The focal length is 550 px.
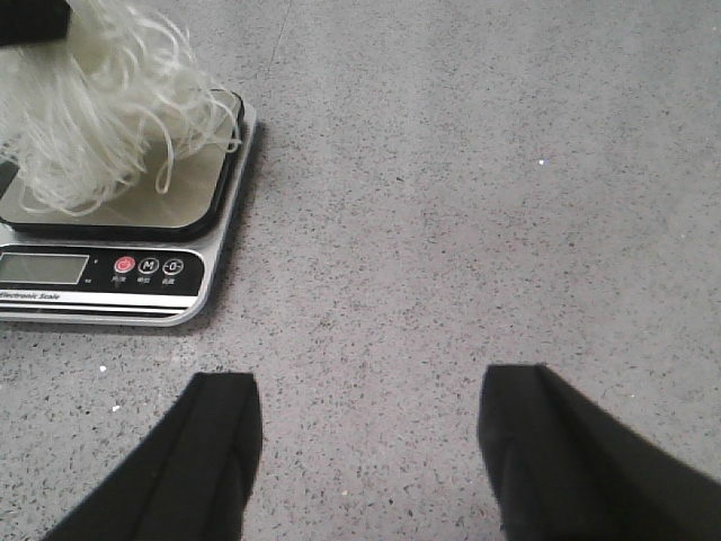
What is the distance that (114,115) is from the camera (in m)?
0.314

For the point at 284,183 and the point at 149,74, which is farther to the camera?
the point at 284,183

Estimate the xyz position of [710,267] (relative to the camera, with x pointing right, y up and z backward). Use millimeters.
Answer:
(223, -6, -353)

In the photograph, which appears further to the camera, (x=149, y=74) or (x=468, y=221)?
(x=468, y=221)

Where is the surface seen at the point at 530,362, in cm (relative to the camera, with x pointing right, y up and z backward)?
(9.6, -5.8, -30.8)

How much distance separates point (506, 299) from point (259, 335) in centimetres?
15.0

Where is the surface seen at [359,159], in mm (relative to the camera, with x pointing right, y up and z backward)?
(2, 75, -425)

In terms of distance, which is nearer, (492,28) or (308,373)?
(308,373)

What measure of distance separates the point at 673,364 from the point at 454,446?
134 mm

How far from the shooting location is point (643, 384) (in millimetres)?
302

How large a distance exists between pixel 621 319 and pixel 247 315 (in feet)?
0.727

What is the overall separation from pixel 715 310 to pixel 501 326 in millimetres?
128

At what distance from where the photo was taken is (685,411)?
11.49 inches

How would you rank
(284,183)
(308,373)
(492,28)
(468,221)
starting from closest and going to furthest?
(308,373)
(468,221)
(284,183)
(492,28)

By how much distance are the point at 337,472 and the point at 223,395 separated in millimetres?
193

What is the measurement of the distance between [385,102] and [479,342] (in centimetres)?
24.0

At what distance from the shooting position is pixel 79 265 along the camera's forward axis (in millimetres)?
332

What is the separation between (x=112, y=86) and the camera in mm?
311

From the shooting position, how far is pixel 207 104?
37.8 centimetres

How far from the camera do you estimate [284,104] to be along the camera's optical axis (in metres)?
0.471

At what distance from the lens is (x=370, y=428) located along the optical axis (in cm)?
28.8

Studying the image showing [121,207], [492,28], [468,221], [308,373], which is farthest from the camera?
[492,28]

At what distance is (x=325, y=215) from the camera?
0.386 meters
